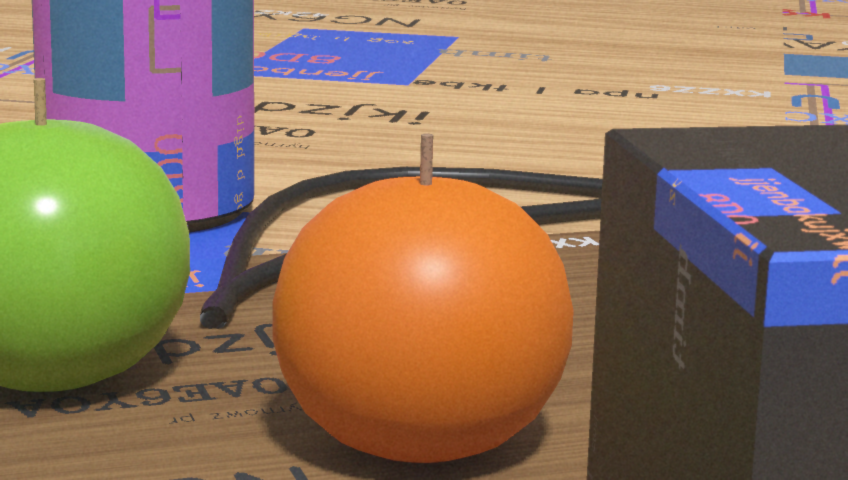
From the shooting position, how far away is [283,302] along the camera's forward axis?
1.161 ft

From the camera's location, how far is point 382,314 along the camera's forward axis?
33.7cm

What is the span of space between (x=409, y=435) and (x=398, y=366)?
0.054 ft

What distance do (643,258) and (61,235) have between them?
178mm

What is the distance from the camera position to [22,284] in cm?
36.9

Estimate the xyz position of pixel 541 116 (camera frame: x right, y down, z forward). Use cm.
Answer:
(4.6, -4.9, 70.2)

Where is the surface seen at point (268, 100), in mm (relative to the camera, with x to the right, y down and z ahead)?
(-63, -57, 719)

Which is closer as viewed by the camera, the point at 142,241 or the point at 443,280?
the point at 443,280

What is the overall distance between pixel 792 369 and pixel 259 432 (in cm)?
20.9

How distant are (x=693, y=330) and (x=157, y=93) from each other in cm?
32.6

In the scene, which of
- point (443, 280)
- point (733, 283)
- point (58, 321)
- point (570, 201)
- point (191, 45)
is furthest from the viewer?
point (570, 201)

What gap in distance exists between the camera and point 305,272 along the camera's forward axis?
0.349 m

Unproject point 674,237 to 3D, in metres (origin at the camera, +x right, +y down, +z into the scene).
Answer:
(0.030, 0.000, 0.213)

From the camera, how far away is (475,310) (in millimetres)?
338

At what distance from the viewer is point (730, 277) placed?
0.195m

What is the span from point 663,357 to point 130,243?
18.4 centimetres

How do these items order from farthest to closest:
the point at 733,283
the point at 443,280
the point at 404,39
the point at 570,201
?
the point at 404,39 → the point at 570,201 → the point at 443,280 → the point at 733,283

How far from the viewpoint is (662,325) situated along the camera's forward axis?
219 millimetres

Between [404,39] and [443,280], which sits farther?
[404,39]

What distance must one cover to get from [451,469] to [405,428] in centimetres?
2.4

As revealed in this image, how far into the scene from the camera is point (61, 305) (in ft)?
1.219

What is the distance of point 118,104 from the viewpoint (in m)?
0.510
